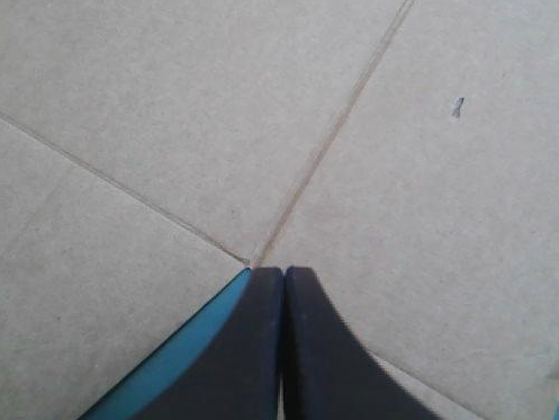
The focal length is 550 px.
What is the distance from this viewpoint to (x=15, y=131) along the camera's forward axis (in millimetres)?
184

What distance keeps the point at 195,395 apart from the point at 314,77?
0.14 meters

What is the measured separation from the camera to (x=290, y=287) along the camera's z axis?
0.355 ft

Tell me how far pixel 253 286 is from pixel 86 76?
12.0 centimetres

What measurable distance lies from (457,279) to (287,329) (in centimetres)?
9.4

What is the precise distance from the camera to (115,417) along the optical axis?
6.54 inches

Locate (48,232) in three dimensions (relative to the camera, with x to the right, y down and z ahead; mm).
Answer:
(-73, 7, 177)

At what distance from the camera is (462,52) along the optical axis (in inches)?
7.79

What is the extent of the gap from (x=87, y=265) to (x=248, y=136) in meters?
0.07

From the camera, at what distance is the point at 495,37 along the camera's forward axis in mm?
200

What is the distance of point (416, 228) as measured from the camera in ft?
0.60

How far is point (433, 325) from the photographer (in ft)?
0.57

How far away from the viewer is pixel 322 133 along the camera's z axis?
18.9 centimetres

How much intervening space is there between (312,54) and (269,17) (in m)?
0.02

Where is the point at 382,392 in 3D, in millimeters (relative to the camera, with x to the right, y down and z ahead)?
(14, 24, 77)

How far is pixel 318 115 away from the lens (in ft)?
0.62

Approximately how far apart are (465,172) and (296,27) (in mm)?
79

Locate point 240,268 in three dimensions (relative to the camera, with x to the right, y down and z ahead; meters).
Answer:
(-0.012, 0.018, 0.177)
